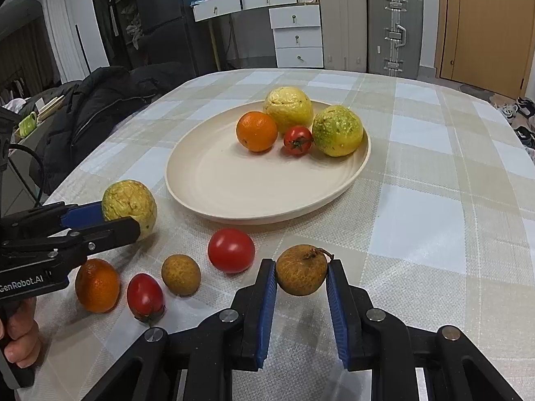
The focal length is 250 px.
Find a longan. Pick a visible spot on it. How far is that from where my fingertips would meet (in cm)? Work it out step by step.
Where the fingertips would meet: at (302, 276), depth ~ 12.9 cm
Longan: at (301, 270), depth ~ 10.8 cm
Forward = object depth - fingertip depth = 10.8 - 12.9 = -2.1 cm
Right of the fingertips ~ -0.1 cm
Down from the fingertips ~ -0.9 cm
Total distance = sqrt(forward**2 + right**2 + down**2) = sqrt((-2.1)**2 + (-0.1)**2 + (-0.9)**2) = 2.3 cm
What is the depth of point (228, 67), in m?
1.992
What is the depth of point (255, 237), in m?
0.183
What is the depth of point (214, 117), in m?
0.276
